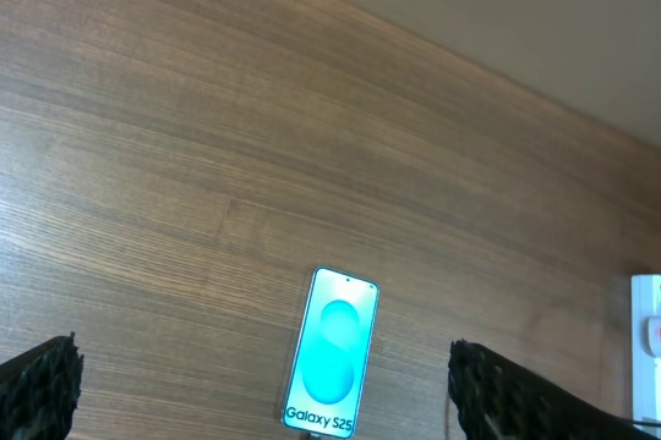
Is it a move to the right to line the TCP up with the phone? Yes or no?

Yes.

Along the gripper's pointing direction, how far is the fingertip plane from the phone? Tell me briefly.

Looks like 22.0 cm.

